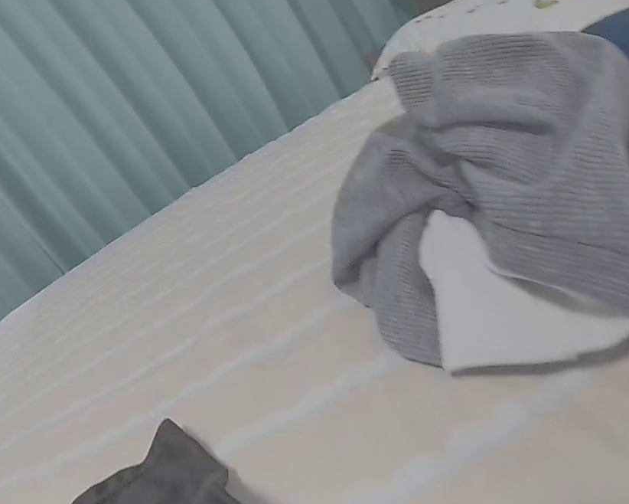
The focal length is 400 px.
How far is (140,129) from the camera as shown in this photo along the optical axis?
4.006 feet

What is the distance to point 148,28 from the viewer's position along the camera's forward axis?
44.64 inches

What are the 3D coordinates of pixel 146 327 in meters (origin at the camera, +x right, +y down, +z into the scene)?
(-0.194, 0.084, 0.431)

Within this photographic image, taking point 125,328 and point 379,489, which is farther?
point 125,328

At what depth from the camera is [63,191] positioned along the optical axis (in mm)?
1211

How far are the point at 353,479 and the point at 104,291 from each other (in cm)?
62.0

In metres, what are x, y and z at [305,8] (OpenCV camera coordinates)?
(0.015, -0.771, 1.248)

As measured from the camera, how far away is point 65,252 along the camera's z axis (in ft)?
4.187

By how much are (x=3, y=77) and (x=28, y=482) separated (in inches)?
53.31

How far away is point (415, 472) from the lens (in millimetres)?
169

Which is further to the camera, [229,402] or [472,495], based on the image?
[229,402]

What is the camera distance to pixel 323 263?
37.8 centimetres

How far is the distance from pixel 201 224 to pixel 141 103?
733 millimetres

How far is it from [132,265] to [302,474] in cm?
62.6

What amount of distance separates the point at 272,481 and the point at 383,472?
59 mm

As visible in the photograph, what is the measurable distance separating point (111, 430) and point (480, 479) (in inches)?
10.88

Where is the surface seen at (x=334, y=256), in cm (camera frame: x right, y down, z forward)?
(1.5, 0.3, 31.3)

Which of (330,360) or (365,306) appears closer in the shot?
(330,360)

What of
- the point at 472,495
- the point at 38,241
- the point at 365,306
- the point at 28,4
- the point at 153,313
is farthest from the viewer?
the point at 38,241

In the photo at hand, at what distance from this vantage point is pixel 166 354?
0.353 metres

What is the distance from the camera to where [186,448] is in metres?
0.216

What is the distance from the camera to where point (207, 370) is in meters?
0.299

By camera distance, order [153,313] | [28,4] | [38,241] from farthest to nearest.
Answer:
[38,241], [28,4], [153,313]
